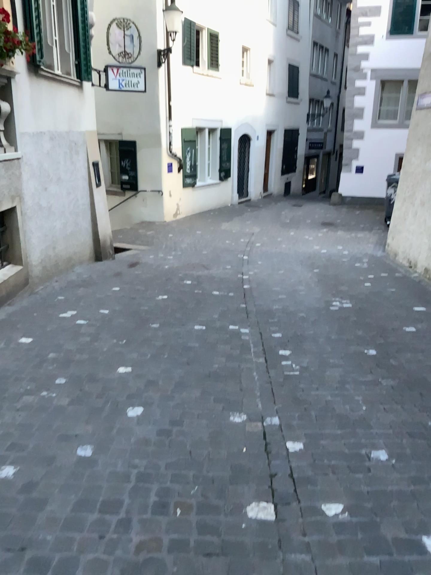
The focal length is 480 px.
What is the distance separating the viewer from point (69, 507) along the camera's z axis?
6.33ft

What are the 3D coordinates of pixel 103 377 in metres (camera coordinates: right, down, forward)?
(-0.76, 0.66, 3.28)

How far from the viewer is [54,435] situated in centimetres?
248

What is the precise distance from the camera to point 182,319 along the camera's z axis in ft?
15.7

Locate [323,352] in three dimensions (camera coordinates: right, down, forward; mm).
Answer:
(892, 586, 3938)

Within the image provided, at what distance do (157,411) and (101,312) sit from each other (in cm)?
220

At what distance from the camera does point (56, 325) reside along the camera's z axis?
14.3ft

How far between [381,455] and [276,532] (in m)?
0.80

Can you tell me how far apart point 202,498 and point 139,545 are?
0.37m

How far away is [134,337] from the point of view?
4.17m

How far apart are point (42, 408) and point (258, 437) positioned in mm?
1252

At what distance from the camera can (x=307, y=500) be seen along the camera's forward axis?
6.74ft

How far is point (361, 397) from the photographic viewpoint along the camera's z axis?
3.06 m

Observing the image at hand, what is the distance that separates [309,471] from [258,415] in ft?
2.00

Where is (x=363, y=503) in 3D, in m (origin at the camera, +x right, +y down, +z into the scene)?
(0.63, 0.94, 2.03)

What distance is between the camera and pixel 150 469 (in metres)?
2.23

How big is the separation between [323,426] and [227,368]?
41.1 inches

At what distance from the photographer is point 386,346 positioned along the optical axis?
4070 mm
